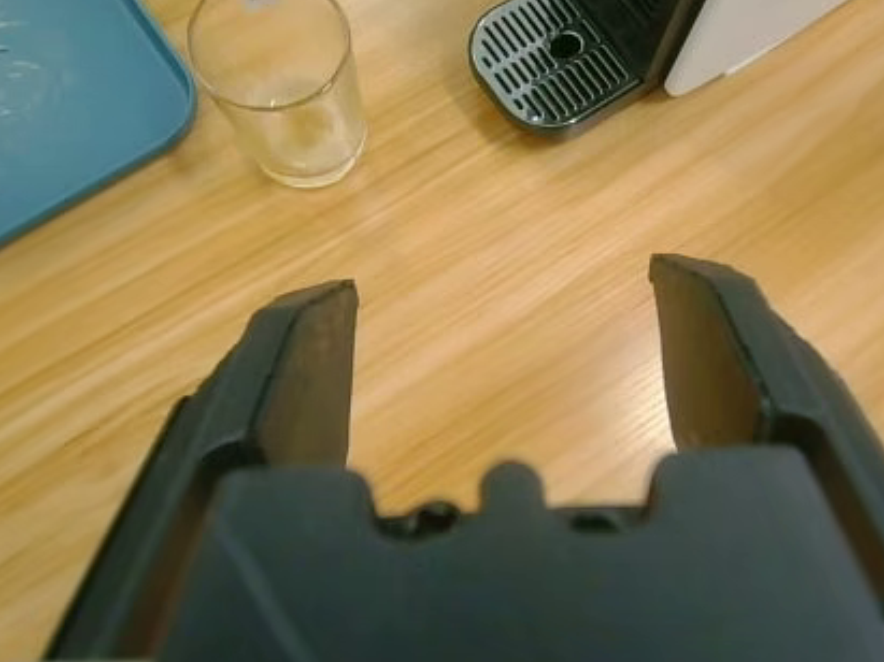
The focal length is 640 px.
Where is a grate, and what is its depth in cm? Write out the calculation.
Location: (547, 65)
Edges: (504, 3), (587, 119)
Span in pixels = √((587 - 504)² + (119 - 3)²) = 143 px
Real span ≈ 8.3 cm
Distance = focal length × real span / span in pixels = 640 × 8.3 / 143 = 37.1 cm
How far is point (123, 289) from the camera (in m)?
0.34
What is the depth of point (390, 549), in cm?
5.4
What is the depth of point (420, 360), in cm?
33.8
